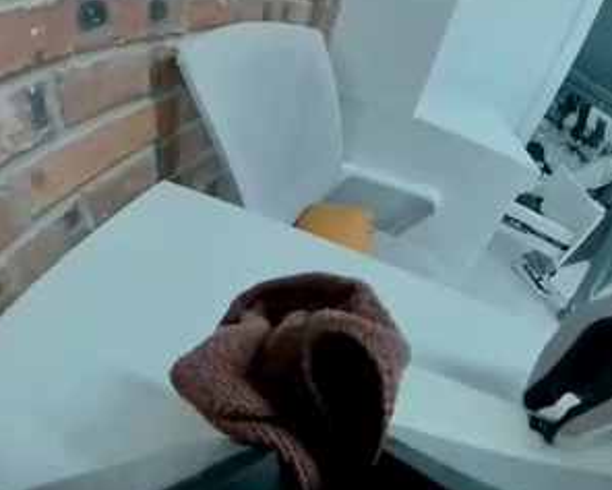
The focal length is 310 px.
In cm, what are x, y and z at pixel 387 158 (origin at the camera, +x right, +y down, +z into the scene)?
(21.4, -23.4, 80.4)

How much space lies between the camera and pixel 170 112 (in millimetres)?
369

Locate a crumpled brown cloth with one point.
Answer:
(300,354)

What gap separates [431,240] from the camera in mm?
908

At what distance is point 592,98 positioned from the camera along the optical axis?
1.607 metres

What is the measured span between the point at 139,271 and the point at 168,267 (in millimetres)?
25

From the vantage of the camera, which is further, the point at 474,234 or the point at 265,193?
the point at 474,234

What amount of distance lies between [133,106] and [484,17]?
76.64 inches

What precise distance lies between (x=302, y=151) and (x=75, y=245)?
1.448 feet

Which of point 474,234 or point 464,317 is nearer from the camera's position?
point 464,317

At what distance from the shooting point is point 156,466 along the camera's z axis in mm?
148

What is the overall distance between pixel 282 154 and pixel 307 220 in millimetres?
197

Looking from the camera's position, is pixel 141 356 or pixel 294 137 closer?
pixel 141 356

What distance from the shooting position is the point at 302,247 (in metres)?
0.309

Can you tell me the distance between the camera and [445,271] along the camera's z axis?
2.959ft

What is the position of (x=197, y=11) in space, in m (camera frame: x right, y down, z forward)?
(-0.133, -0.284, 0.328)

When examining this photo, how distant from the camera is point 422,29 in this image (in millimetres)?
596

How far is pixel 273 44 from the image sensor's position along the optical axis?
1.505 ft
